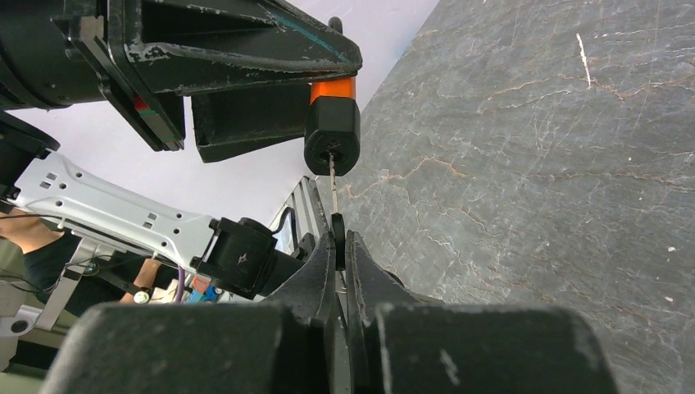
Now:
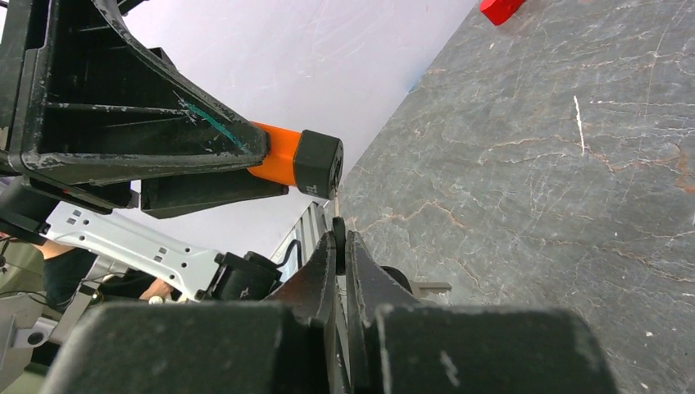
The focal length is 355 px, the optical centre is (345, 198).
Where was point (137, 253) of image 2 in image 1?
[124, 219]
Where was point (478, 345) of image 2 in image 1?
on the gripper
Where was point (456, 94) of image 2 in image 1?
[450, 51]
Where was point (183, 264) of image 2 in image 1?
[176, 231]
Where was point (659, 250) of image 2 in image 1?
[678, 167]
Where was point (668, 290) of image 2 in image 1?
[690, 203]
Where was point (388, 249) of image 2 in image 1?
[386, 209]
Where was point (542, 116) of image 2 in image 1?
[543, 59]
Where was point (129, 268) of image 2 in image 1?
[115, 250]
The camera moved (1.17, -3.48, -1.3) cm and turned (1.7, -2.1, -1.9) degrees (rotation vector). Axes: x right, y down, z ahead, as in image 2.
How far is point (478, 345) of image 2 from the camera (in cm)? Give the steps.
Match in image 1: it moves with the camera, so can't triangulate
Depth by eye ≈ 3.1 cm
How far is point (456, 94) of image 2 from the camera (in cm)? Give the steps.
Match in image 1: (450, 51)
Lens distortion: small
Without the rotation = (450, 51) rotated by (-1.7, 2.1, 1.9) degrees = (468, 65)
Shift in y = 65 - 94 = -29 px
Pixels from centre = 65 - 198 = -133 px
Depth = (focal length × move down - pixels from centre × move ahead) / shift = (355 × (-3.48) - (-133) × (-1.3)) / (-29) = (-1235.4 - 172.9) / (-29) = -1408.3 / (-29) = 48.6 cm
